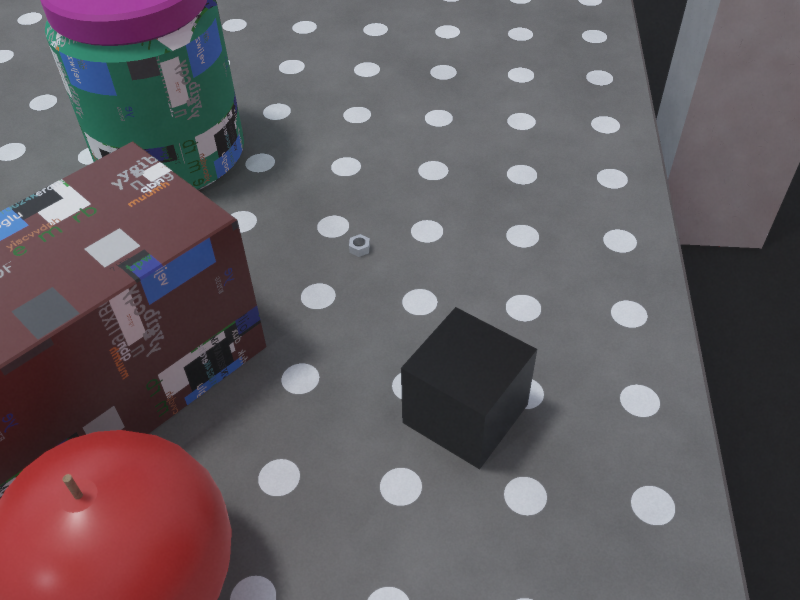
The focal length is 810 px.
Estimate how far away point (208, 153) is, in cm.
41.4
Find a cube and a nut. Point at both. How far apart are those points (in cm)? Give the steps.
Cube: pixel (467, 386), depth ≈ 29.8 cm
Nut: pixel (360, 249), depth ≈ 39.2 cm
Offset in the image plane ≈ 7.1 cm
Depth offset = 39.2 − 29.8 = 9.4 cm
Straight-line distance = √(offset in the image plane² + depth offset²) = √(7.1² + 9.4²) = 11.8 cm
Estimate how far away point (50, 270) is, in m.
0.285
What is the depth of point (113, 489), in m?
0.237
